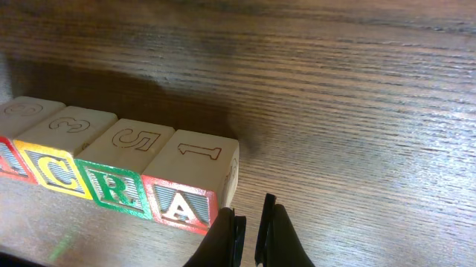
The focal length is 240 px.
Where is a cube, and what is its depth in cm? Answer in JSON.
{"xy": [190, 173], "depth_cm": 8.6}
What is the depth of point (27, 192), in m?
0.19
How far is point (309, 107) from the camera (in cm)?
8.8
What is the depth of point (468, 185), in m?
0.09
